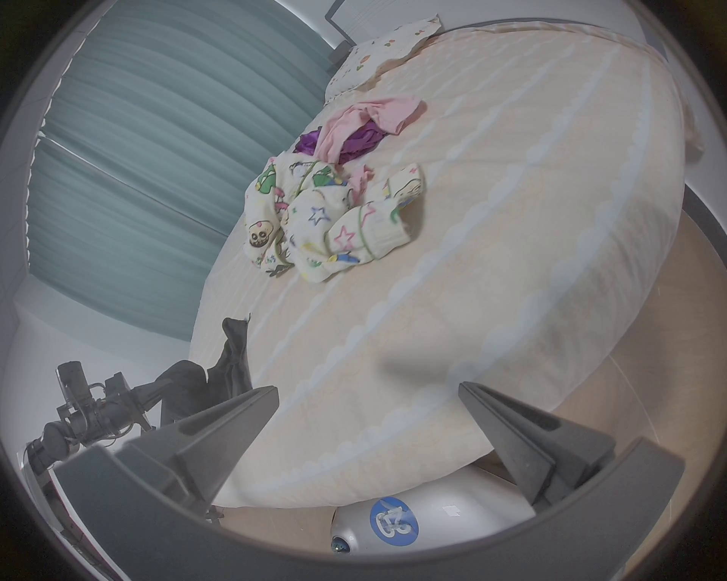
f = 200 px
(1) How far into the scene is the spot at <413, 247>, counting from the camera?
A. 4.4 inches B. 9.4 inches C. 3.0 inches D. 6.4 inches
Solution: D
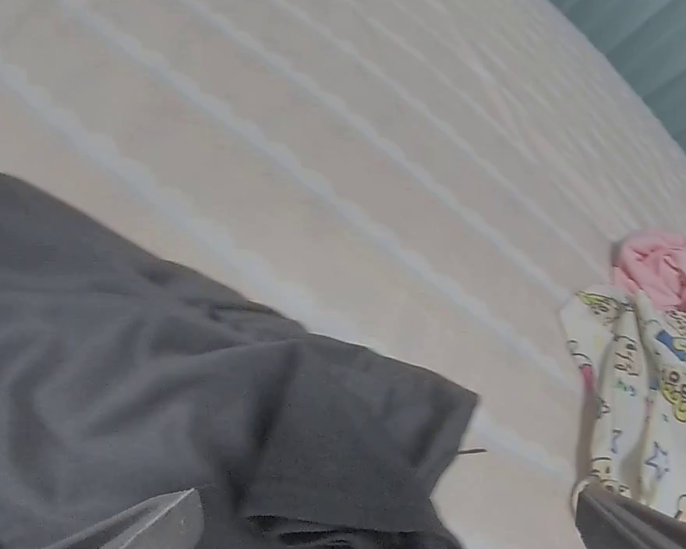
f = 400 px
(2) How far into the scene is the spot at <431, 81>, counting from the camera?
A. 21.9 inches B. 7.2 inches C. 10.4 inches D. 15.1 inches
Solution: D
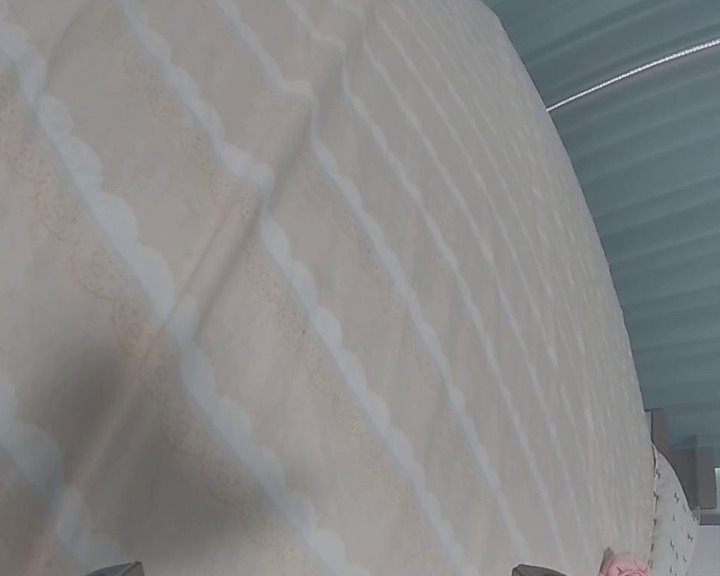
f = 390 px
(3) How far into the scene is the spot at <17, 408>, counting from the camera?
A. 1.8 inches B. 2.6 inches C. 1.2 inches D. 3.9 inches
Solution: D
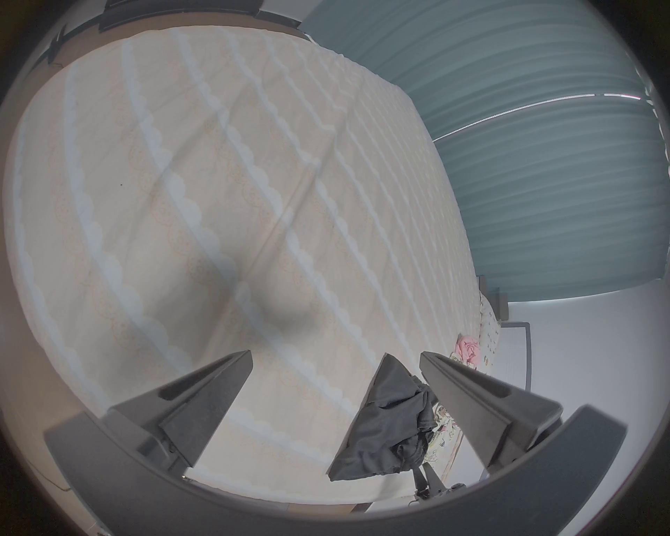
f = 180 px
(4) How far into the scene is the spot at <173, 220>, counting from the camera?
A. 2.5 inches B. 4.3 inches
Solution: B
